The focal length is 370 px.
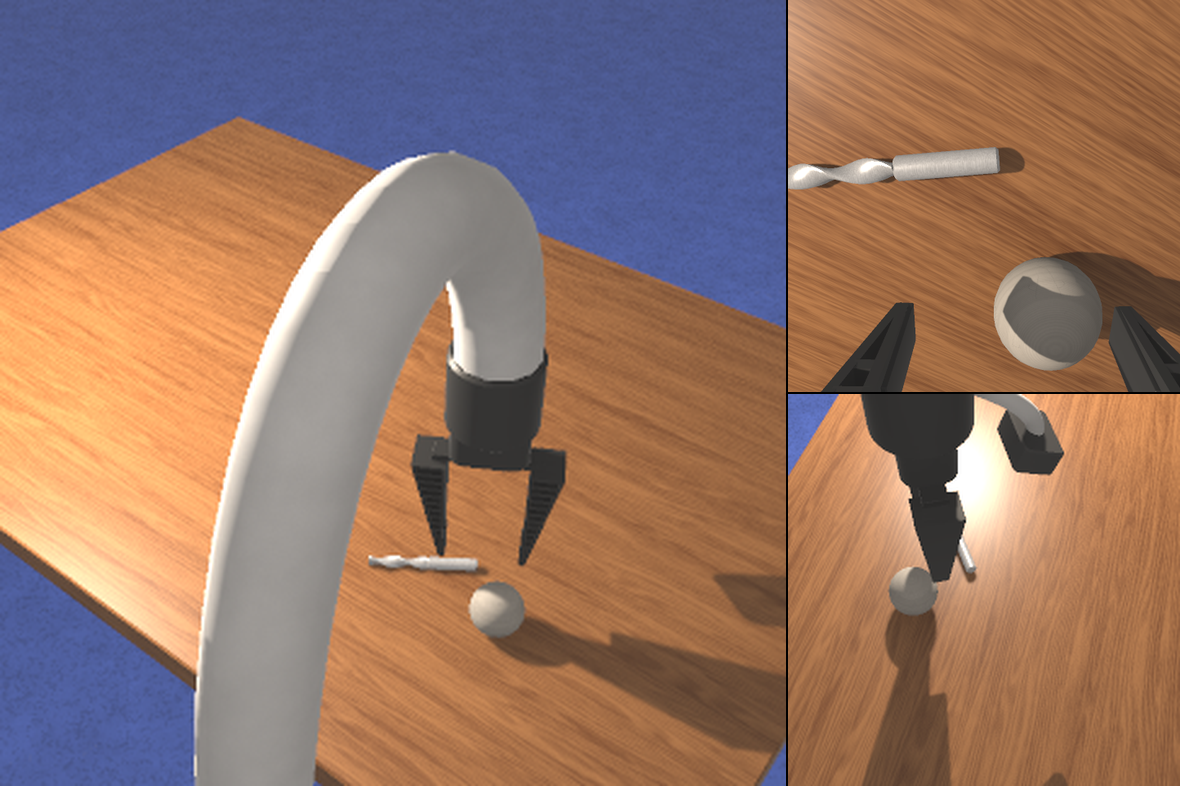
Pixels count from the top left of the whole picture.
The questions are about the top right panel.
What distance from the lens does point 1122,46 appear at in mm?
143

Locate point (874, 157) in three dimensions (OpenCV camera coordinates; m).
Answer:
(-0.047, -0.017, 0.160)

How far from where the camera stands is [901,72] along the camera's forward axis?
148 mm

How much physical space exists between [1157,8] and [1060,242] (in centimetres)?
10.4

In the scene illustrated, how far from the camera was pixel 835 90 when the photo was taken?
5.94 inches

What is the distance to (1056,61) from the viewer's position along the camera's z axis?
0.145 metres

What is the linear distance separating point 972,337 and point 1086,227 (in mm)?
83

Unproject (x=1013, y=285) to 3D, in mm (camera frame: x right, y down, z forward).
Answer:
(12, 36, 148)

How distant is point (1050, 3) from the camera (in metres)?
0.138

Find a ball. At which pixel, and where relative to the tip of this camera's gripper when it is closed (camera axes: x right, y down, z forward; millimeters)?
(1048,313), offset (15, 4, 22)

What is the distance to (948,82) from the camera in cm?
14.9

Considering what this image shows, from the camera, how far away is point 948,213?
0.553ft

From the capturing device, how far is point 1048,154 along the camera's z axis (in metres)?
0.158

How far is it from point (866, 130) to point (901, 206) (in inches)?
1.43

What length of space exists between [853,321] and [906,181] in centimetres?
8.2

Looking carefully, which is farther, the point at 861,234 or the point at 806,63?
the point at 861,234
